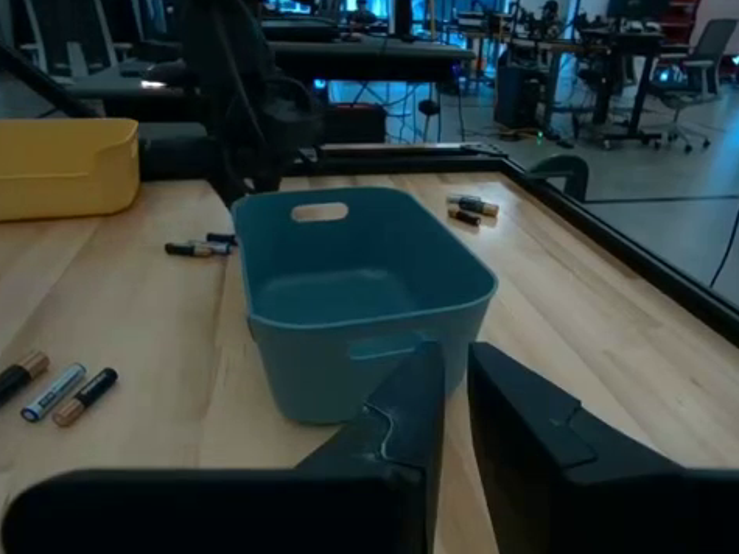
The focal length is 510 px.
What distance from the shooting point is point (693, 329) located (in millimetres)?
392

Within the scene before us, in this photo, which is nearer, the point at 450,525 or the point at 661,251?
the point at 450,525

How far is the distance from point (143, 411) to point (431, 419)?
28.2cm

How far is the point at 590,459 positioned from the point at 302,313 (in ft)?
1.154

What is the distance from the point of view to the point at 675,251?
251.6cm

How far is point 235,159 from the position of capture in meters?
0.463

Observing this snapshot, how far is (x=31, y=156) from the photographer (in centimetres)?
60.5

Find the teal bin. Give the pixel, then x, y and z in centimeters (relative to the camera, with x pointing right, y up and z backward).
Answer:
[353,291], at (-1.2, -1.3, -43.1)

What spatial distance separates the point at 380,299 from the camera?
422 mm

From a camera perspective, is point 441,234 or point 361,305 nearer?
point 441,234

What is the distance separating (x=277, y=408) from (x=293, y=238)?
6.89 inches

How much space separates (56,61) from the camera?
354.9 cm

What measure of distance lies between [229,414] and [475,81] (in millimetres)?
5504

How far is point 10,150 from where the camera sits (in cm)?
59.6

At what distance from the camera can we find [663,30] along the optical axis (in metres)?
4.430

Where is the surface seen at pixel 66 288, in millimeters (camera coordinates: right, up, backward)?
(-250, -10, -435)

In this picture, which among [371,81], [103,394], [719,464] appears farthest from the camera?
[371,81]

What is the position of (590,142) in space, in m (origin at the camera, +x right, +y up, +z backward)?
(2.017, 1.226, -4.479)
